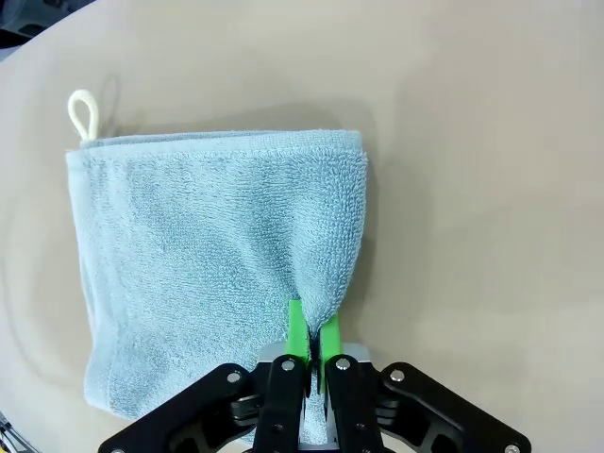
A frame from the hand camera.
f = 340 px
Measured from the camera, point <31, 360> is 28.6cm away.
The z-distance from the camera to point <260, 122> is 15.0cm.
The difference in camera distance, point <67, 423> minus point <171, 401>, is 21.4cm.
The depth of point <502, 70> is 11.6cm.
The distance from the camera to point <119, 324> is 17.7cm.
